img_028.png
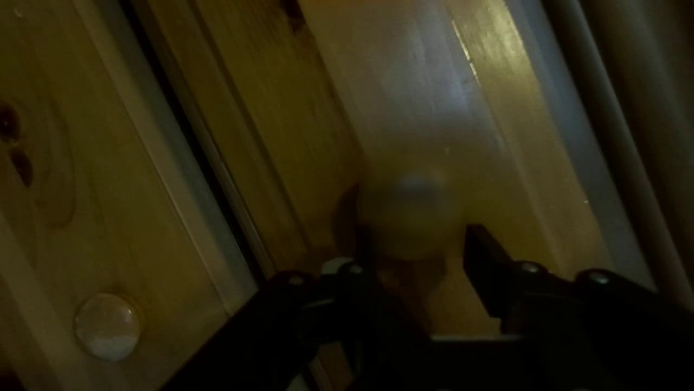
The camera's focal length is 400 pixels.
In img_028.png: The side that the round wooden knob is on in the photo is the left.
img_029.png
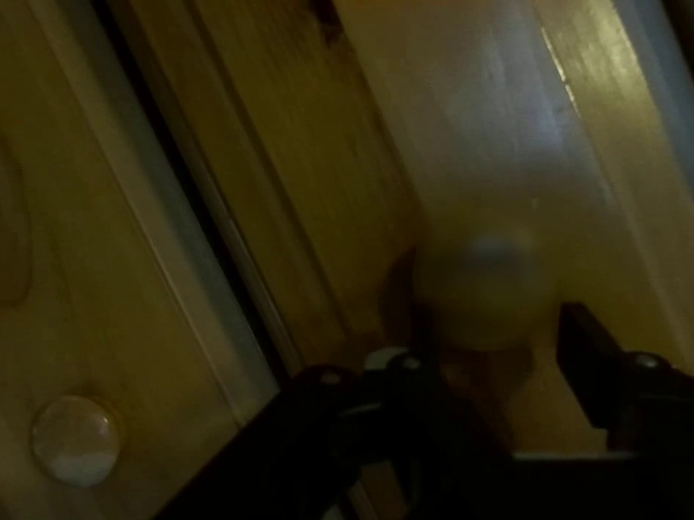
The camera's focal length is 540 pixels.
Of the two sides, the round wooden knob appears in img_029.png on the left.
